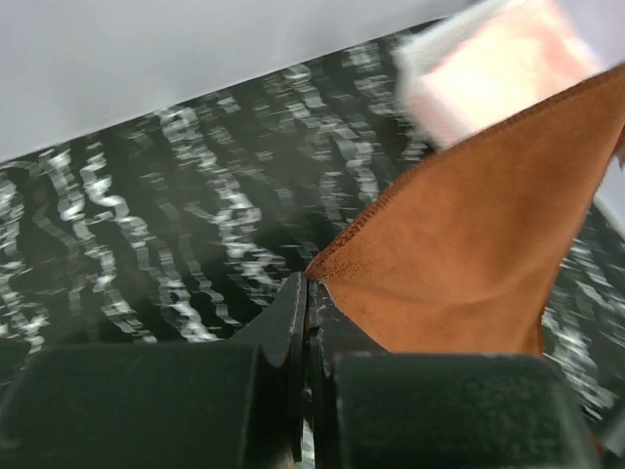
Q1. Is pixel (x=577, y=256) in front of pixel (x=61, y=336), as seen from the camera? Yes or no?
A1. no

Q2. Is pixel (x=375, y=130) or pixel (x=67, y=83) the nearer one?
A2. It looks like pixel (x=67, y=83) is nearer.

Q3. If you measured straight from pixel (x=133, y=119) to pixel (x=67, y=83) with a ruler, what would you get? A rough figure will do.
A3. Somewhere around 4 in.

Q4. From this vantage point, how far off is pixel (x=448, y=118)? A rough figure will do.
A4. 23 in, roughly.

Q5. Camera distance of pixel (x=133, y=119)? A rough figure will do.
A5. It's 21 in away.

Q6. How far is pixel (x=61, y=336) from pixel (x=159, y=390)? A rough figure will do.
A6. They're about 19 in apart.

